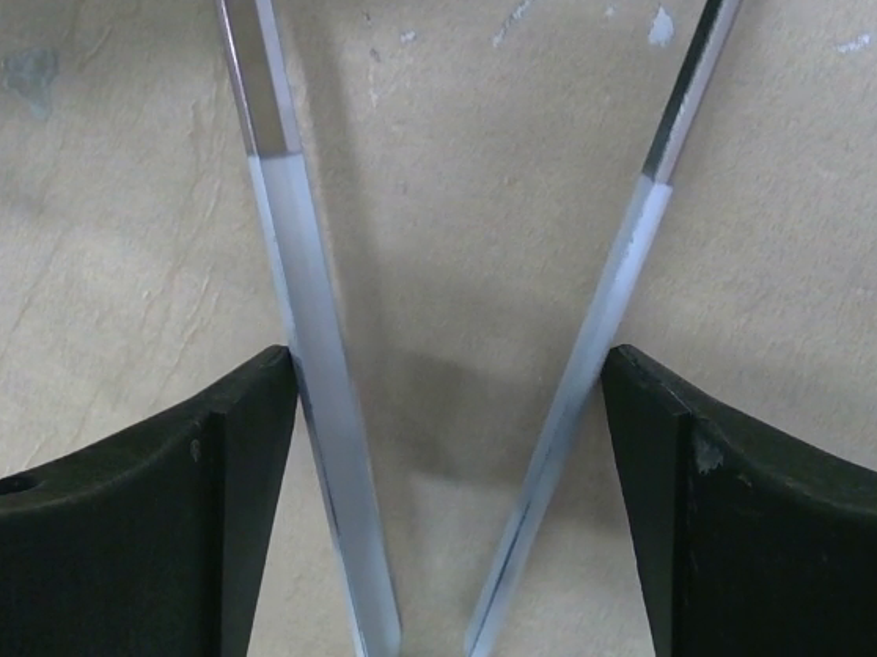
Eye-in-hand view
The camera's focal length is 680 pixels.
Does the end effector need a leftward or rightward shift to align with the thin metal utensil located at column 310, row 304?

left

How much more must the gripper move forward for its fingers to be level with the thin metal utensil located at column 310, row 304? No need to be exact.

Close to 0.02 m.

